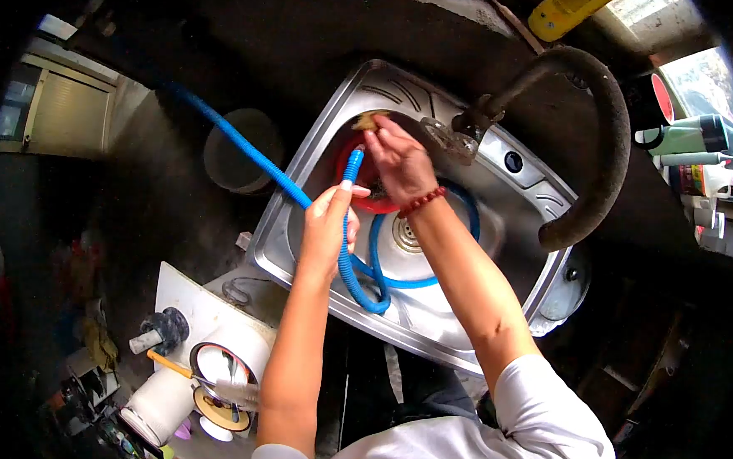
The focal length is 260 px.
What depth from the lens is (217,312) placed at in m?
0.55

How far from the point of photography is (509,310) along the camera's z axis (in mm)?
285

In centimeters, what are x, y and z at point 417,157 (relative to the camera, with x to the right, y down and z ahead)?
(6.5, -9.3, 31.7)

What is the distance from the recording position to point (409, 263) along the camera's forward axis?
590mm

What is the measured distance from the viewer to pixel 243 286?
0.75 m

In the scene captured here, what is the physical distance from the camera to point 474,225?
1.887ft

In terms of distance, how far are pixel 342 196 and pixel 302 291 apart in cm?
12.4

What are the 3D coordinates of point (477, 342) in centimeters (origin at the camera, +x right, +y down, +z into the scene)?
(15.1, 15.3, 30.2)

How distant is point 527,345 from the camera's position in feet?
0.82

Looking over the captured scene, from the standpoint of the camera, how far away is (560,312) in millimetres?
709

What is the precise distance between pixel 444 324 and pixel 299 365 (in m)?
0.39

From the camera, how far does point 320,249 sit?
0.950ft

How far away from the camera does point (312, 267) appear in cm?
28.8

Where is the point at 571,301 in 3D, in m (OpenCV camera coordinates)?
(0.753, 0.264, 0.693)

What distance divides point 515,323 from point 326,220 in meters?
0.27
